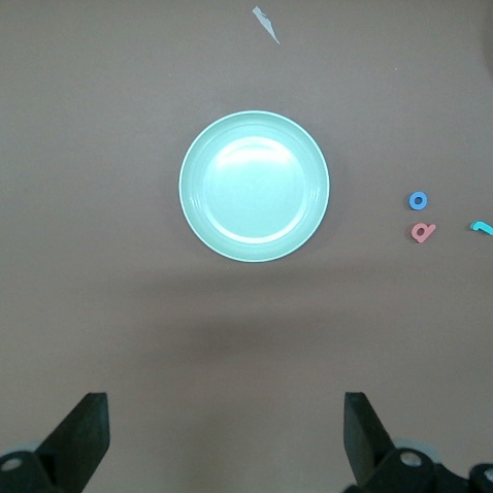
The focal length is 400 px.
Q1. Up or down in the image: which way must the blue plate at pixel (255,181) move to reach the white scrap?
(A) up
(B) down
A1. (A)

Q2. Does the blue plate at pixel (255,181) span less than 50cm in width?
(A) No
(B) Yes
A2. (B)

